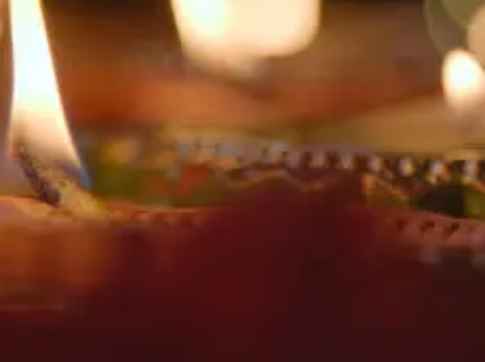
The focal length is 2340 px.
Query: what depth is point [36, 142] at
In cm, please. Digits only.
Result: 25.5
Query: Could you estimate how far the burning wick tip at pixel [60, 184] is from the camera? In cm, please. Digits only.
Result: 24.2
Query: How far away does the tealight holder at pixel [393, 184] sit from the point where this was shot? In cm, please. Digits only.
Result: 25.5
